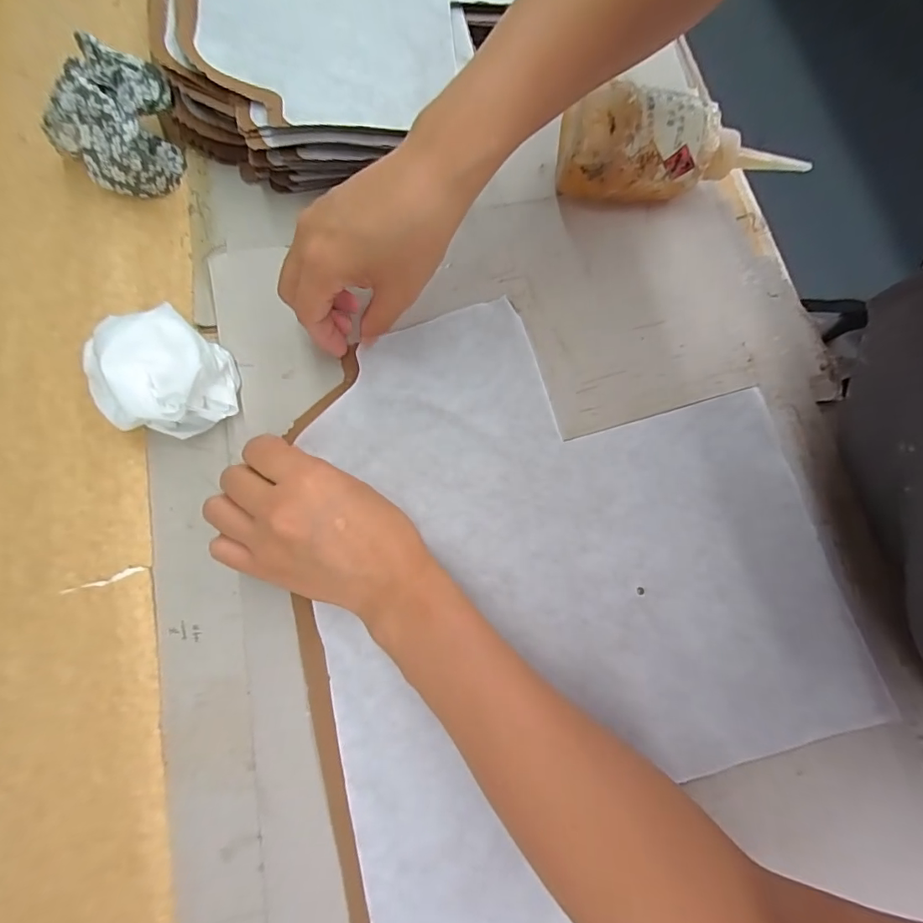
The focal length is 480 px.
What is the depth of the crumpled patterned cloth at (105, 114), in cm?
33.5
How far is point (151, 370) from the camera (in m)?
0.278
